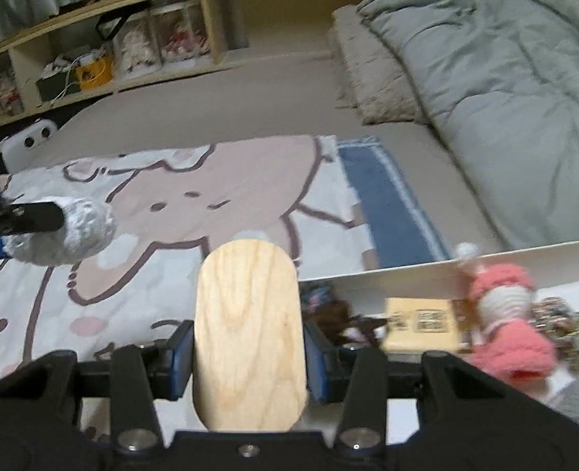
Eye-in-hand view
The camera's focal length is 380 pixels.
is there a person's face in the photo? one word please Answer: no
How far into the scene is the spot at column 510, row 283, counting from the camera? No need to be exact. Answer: 25 centimetres
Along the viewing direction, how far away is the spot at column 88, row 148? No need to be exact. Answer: 73 centimetres
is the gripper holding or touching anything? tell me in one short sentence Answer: it seems to be holding a pale, rounded wooden piece between its black fingers.
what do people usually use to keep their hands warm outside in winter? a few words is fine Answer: gloves or mittens
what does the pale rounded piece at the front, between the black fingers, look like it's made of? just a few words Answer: light-coloured wood
